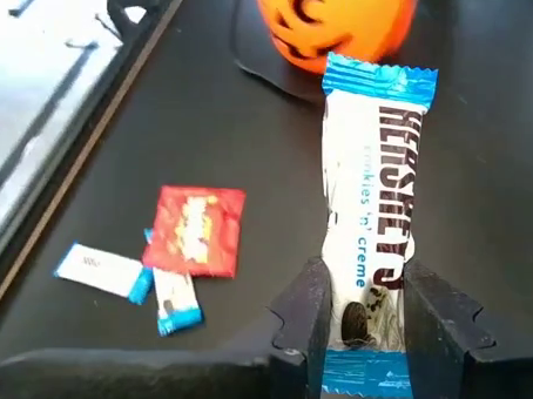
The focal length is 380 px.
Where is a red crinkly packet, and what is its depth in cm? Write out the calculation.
Pixel: (191, 248)
Edges: (153, 224), (239, 235)
Size in pixels = √((239 − 153)² + (235 − 224)²) = 87 px
True size ≈ 7.8 cm
Distance from the camera = focal length × true size / size in pixels = 380 × 7.8 / 87 = 34.1 cm
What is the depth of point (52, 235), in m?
0.358
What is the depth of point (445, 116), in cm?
37.2
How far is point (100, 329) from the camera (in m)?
0.306
